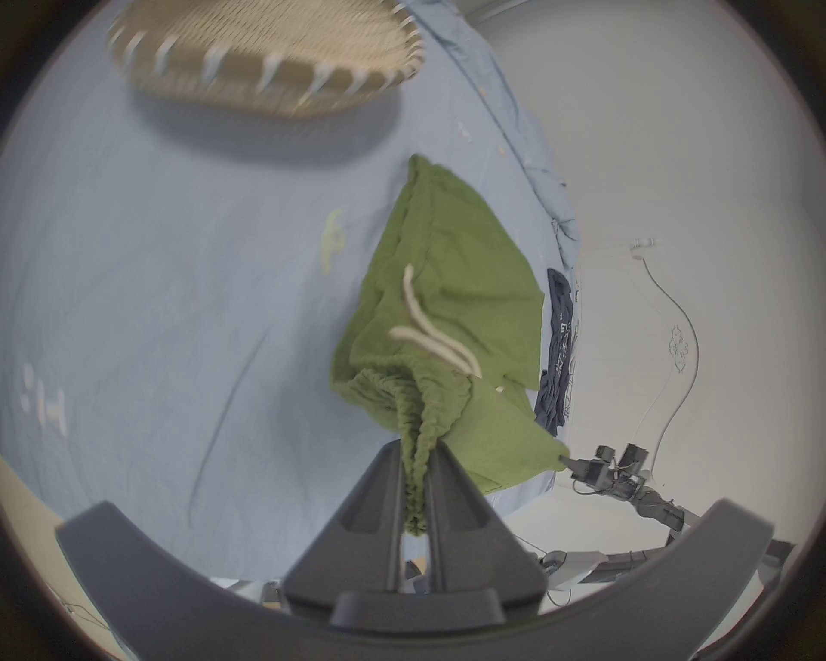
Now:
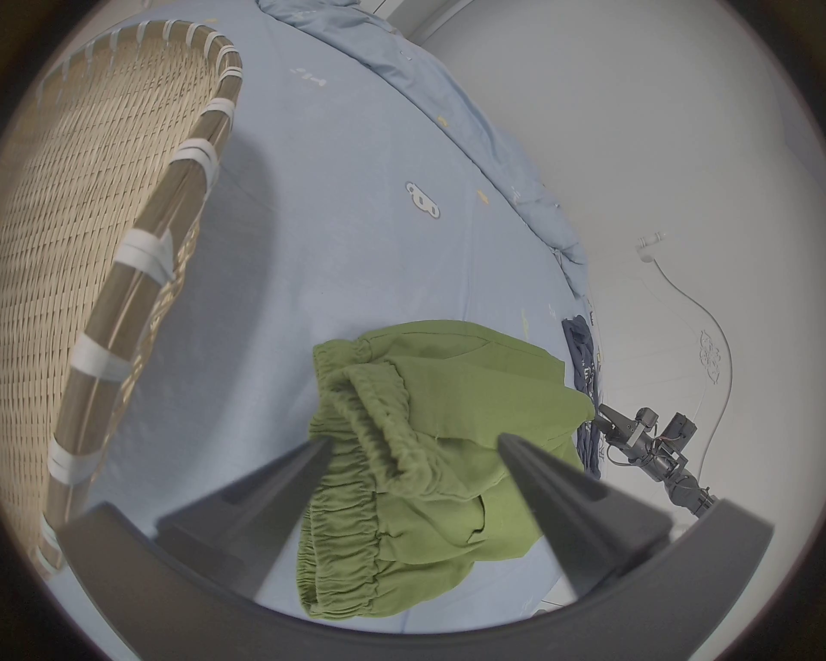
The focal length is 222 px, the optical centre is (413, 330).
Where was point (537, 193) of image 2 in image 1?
[546, 166]
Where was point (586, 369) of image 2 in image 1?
[563, 324]
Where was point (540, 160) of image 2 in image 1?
[560, 151]
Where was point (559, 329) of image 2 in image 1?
[544, 273]
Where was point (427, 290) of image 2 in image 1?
[460, 171]
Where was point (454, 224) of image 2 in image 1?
[479, 152]
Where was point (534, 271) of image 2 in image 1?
[530, 217]
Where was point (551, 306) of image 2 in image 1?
[541, 250]
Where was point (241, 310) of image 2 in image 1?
[381, 124]
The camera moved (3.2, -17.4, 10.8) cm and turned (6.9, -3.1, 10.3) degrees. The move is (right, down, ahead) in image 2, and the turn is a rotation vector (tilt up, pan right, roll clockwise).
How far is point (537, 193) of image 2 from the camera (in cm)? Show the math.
In image 1: (546, 166)
Lens distortion: too large to triangulate
Depth ~ 50.0 cm
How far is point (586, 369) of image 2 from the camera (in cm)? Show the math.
In image 1: (563, 324)
Lens distortion: too large to triangulate
Depth ~ 63.0 cm
